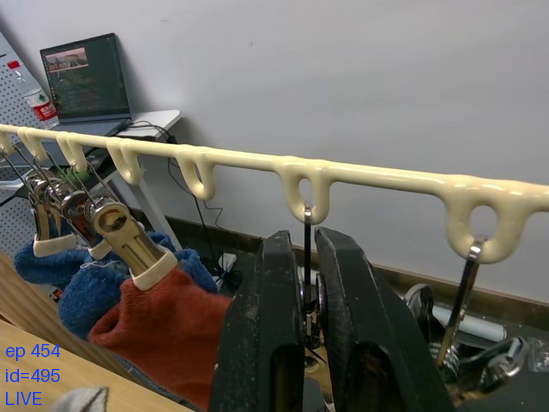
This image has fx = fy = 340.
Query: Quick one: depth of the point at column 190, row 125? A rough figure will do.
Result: ~1017 mm
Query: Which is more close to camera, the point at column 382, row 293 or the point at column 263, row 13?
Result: the point at column 382, row 293
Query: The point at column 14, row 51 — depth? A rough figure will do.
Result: ~1181 mm
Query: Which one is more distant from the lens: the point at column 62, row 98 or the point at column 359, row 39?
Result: the point at column 62, row 98
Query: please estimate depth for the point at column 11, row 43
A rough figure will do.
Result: ~1173 mm
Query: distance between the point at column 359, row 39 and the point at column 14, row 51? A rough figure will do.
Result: ~1245 mm
